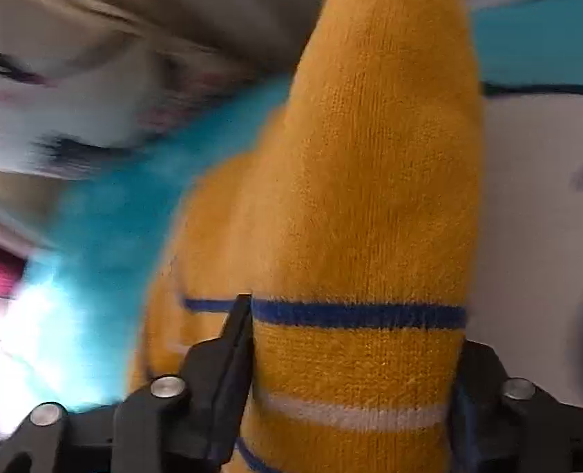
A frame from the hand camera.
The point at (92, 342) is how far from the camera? ~426 mm
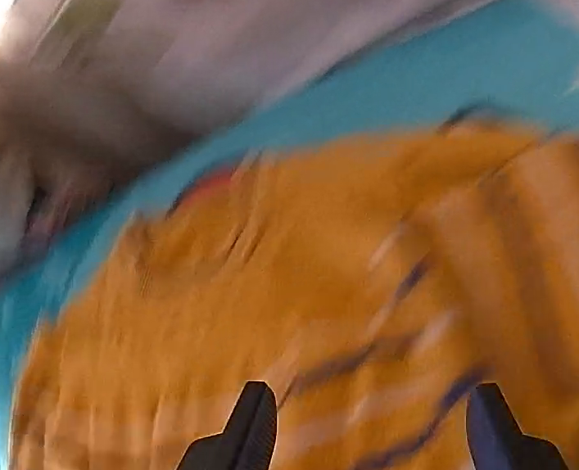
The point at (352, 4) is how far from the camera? ~286 mm
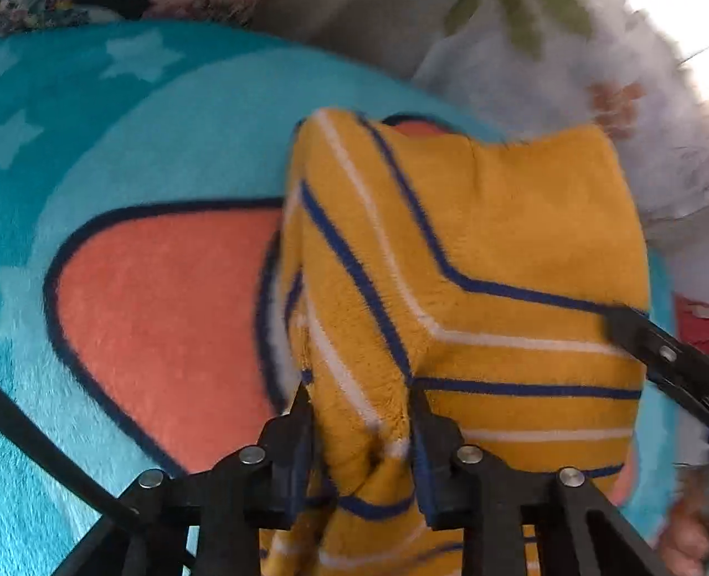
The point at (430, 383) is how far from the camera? ~123 mm
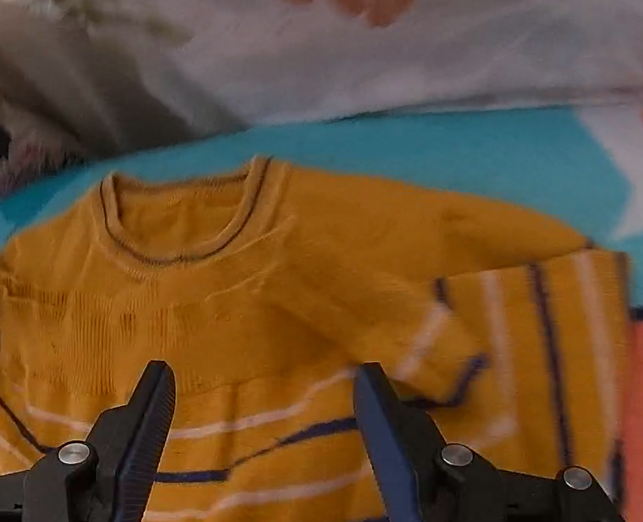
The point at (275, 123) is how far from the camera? ~282 mm
